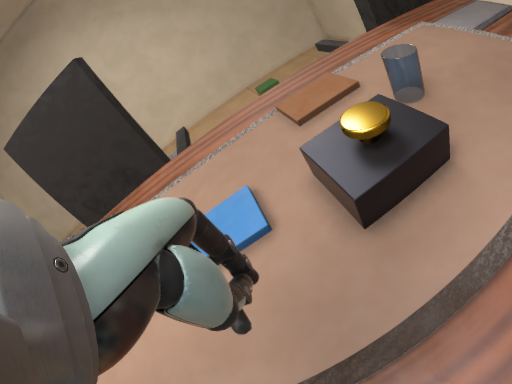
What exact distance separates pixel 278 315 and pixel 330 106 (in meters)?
0.446

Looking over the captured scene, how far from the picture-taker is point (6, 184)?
2945 millimetres

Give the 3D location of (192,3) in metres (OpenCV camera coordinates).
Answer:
(-0.815, -2.421, 2.664)

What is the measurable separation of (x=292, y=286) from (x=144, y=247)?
0.270m

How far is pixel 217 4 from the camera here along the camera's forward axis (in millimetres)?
2760

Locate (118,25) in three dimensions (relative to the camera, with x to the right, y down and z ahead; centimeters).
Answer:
(-175.4, -212.4, 252.0)

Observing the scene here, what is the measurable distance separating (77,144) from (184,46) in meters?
2.758

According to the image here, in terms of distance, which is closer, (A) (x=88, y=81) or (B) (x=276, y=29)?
(A) (x=88, y=81)

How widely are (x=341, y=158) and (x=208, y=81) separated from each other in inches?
134.46

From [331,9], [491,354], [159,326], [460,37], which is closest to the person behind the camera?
[491,354]

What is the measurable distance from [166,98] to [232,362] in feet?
11.635

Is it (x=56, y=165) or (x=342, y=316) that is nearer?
(x=342, y=316)

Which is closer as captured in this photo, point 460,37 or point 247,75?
point 460,37

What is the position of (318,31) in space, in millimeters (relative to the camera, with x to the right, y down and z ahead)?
(935, -2401, 3308)

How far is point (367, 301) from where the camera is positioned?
0.249 m

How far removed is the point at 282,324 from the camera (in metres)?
0.283

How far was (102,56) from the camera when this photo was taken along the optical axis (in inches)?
104.86

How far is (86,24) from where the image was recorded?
2.351 metres

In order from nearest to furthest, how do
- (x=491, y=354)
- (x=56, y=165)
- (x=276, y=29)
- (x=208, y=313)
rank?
(x=208, y=313) → (x=491, y=354) → (x=56, y=165) → (x=276, y=29)

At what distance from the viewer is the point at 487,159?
10.17 inches

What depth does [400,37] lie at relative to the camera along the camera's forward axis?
0.616m

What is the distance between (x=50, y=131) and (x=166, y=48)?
8.950ft

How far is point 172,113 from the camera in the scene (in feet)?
11.160
